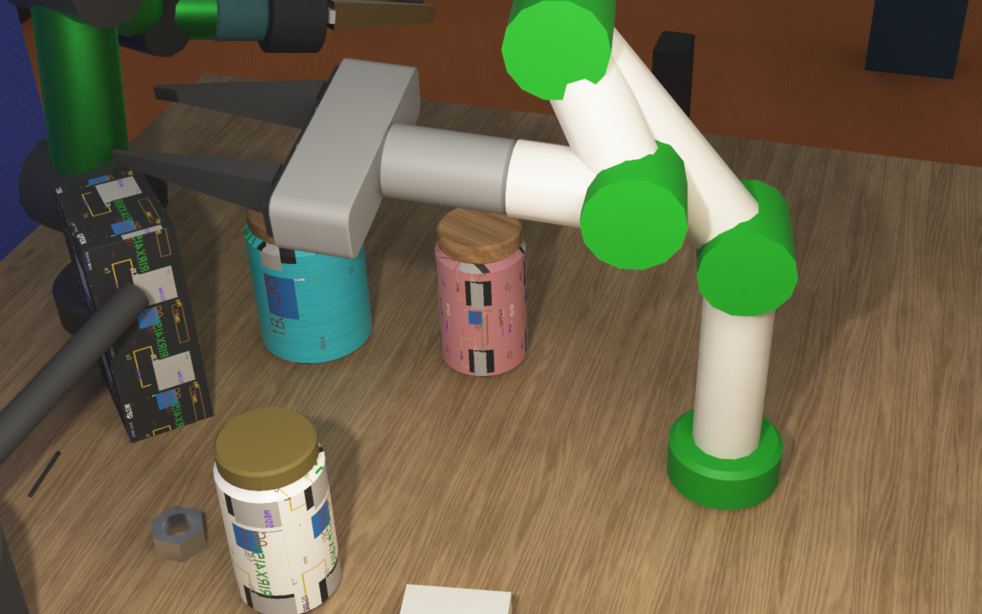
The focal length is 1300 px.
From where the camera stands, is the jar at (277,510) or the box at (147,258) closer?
The jar

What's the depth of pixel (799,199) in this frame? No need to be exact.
1190 mm

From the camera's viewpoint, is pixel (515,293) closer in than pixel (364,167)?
No

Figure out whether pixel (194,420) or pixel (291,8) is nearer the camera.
Pixel (194,420)

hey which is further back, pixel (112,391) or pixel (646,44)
Pixel (646,44)

